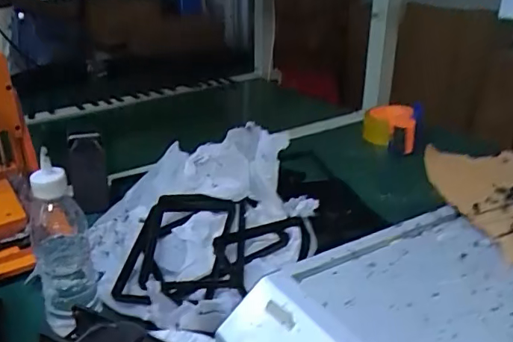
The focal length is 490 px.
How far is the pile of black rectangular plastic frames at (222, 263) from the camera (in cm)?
60.4
